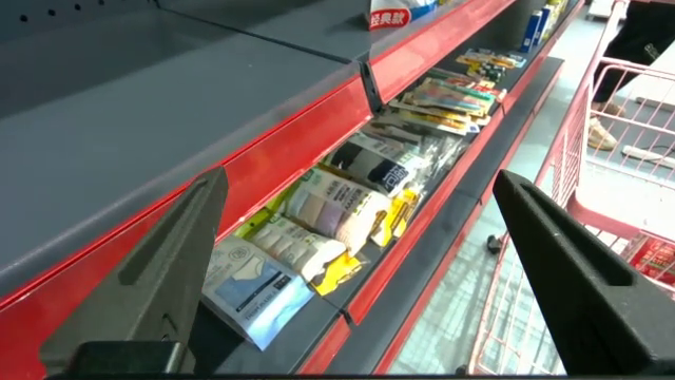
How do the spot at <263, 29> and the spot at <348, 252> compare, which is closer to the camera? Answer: the spot at <263, 29>
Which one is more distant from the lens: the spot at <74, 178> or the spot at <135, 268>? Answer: the spot at <74, 178>
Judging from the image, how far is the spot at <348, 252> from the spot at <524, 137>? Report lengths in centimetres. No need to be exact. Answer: 162 cm
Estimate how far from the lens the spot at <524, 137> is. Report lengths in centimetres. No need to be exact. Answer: 186 cm
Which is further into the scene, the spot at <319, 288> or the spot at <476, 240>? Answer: the spot at <476, 240>
